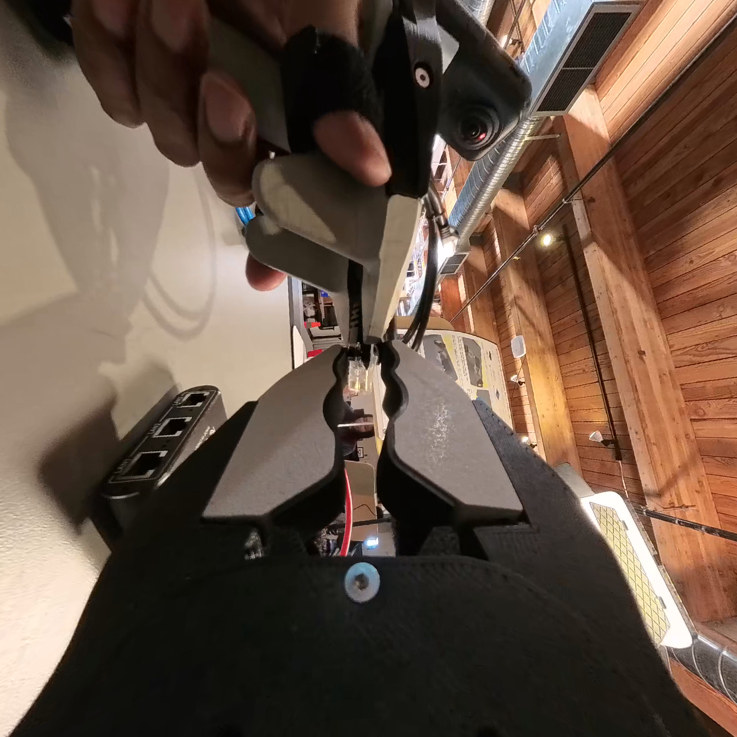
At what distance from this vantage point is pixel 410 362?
0.113m

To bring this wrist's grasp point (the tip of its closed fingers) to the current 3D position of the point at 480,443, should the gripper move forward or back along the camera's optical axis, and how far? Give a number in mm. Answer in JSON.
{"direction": "back", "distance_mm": 65}

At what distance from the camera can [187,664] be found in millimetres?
42

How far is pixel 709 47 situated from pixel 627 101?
4.126 feet

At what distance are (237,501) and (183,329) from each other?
14.7cm

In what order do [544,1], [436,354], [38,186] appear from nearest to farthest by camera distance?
[38,186], [436,354], [544,1]

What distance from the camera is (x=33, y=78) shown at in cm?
9.9

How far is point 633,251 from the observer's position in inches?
99.49

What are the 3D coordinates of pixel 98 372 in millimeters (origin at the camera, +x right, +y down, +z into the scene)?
(-101, 2, 116)

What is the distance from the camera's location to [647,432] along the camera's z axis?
225.1 centimetres

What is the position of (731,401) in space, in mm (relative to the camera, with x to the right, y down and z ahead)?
(2381, 218, 2026)

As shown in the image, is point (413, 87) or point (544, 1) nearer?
point (413, 87)

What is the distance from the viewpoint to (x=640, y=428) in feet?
7.499

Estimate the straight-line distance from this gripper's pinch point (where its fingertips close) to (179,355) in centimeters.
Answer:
10.8

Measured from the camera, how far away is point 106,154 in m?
0.129

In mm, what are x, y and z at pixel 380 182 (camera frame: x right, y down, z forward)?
(4, -65, 108)

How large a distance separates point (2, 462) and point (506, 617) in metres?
0.122

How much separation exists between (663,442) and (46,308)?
3152mm

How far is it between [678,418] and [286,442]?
3.205 meters

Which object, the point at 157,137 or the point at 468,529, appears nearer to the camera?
the point at 468,529

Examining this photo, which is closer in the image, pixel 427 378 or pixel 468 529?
pixel 468 529

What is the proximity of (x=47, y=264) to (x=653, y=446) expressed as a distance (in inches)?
121.84

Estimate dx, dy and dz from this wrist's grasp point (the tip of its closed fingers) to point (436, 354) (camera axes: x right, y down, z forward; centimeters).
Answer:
(15.9, -2.3, 57.8)

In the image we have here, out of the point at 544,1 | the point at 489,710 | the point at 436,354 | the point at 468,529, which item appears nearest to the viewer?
the point at 489,710

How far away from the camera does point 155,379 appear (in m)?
0.149

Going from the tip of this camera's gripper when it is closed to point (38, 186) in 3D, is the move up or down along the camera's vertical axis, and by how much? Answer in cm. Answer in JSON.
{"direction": "up", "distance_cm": 4.9}

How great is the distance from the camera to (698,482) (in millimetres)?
2200
